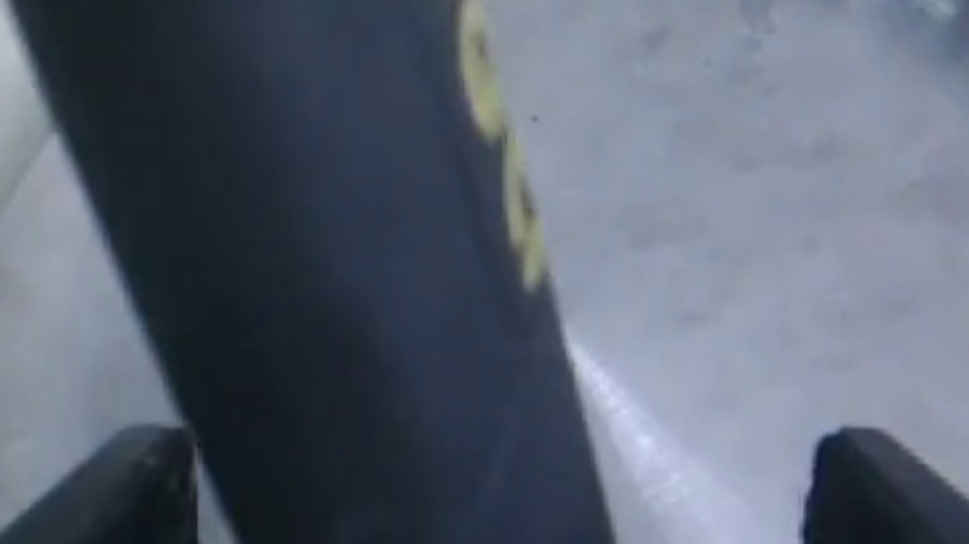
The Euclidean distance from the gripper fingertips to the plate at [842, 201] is 19.8 cm.
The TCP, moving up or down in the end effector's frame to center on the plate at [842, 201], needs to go 4.3 cm down.
